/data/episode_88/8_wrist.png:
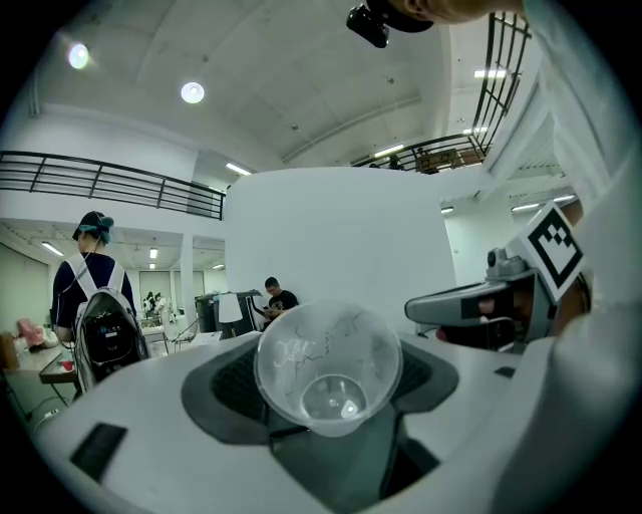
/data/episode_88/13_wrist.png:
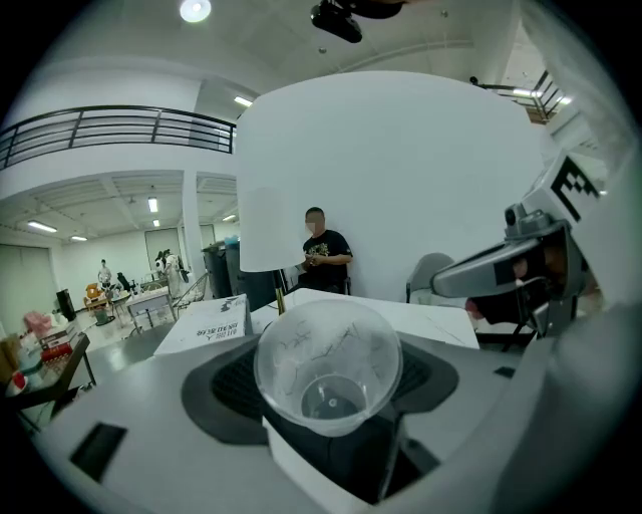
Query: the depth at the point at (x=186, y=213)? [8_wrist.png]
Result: 8.4 ft
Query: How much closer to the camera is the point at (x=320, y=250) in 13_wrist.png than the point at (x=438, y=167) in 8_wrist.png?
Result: 4.7 ft
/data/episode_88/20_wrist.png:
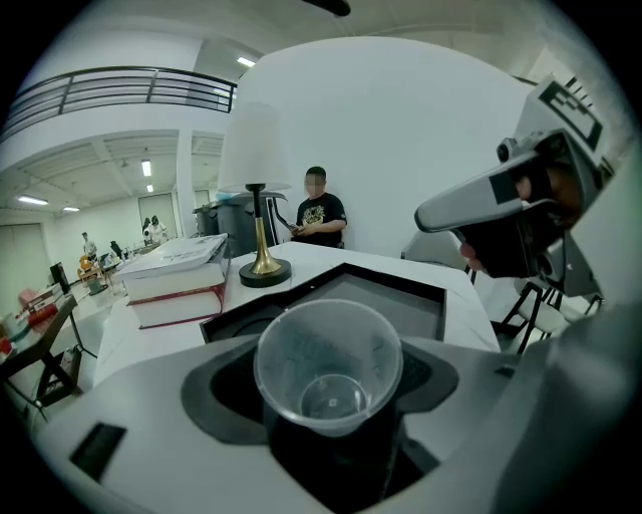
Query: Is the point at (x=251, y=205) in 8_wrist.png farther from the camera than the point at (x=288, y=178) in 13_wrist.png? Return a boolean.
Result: true
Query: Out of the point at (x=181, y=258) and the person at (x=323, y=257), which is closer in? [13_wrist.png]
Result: the person at (x=323, y=257)
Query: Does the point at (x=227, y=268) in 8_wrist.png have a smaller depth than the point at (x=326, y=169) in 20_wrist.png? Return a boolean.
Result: false
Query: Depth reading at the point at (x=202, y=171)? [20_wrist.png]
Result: 12.1 ft
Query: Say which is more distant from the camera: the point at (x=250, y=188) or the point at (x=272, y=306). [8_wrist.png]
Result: the point at (x=250, y=188)
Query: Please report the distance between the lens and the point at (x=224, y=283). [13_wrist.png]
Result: 5.9 ft
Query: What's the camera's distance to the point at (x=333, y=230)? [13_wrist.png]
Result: 5.0 ft
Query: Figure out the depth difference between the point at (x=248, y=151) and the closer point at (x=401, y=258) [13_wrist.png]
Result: 3.1 ft
